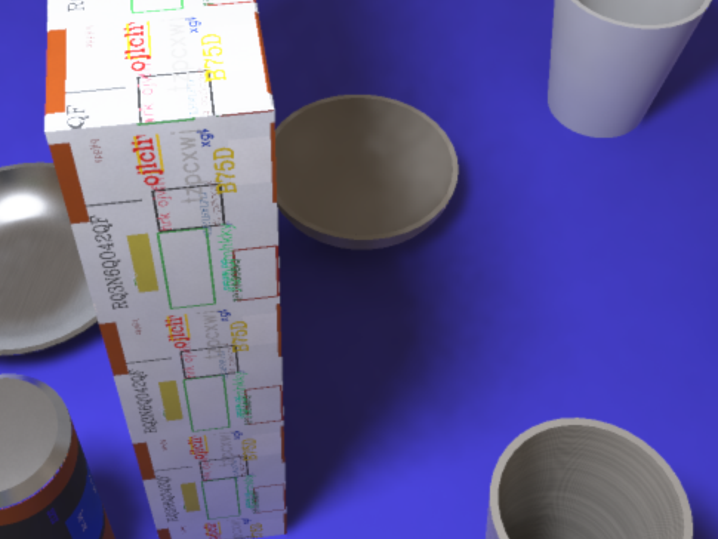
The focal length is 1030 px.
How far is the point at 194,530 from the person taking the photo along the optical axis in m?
0.46

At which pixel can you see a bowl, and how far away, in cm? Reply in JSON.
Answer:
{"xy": [363, 171], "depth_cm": 61.2}

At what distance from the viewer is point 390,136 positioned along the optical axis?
0.61 metres

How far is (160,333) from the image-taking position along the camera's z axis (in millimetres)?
332

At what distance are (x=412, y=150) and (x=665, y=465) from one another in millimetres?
271

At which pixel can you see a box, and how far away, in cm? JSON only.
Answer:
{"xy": [169, 145], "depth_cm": 26.3}

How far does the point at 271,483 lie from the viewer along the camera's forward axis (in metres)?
0.44

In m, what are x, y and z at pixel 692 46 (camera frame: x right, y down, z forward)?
(0.220, -0.148, 0.694)

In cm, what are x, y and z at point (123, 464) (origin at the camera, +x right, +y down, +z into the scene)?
(-11.4, 9.4, 49.9)

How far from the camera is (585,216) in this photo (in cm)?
60.3

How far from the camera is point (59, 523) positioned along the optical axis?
378 mm

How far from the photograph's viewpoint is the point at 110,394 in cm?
52.1

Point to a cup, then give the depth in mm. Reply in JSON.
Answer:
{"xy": [578, 538], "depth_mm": 458}

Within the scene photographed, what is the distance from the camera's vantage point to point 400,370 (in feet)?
1.76
